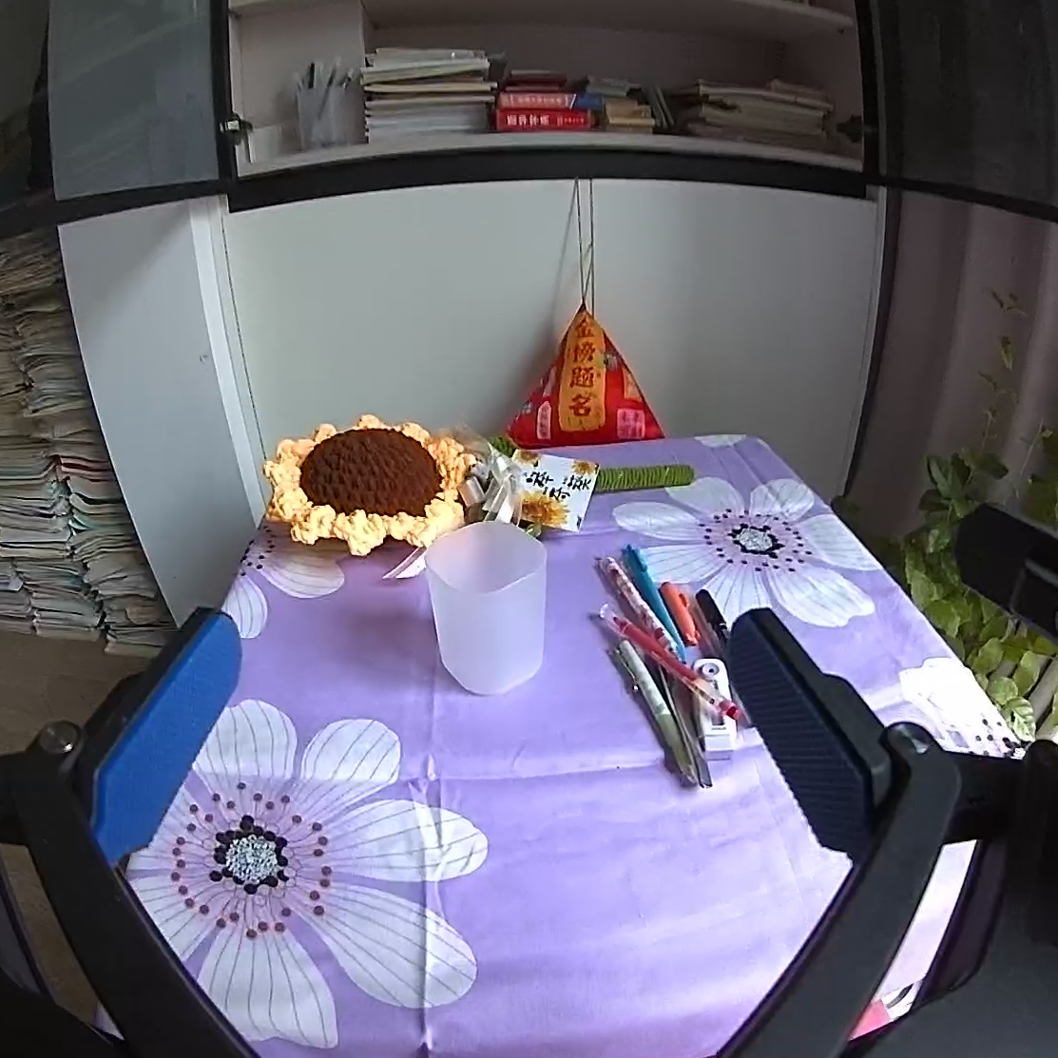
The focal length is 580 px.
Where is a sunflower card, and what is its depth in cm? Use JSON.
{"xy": [554, 484], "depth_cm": 56.2}
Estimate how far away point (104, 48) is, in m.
0.55
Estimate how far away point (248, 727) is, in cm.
33.8
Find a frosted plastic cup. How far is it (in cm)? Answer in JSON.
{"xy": [486, 570], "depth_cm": 38.3}
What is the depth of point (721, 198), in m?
0.77
